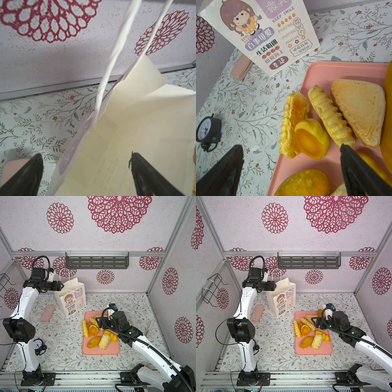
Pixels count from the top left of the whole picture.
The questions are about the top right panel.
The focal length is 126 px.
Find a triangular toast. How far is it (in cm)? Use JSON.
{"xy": [358, 109], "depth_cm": 25.0}
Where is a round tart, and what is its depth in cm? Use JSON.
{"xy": [312, 138], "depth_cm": 24.7}
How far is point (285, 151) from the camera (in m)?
0.28
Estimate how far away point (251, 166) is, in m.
0.35
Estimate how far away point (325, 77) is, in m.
0.36
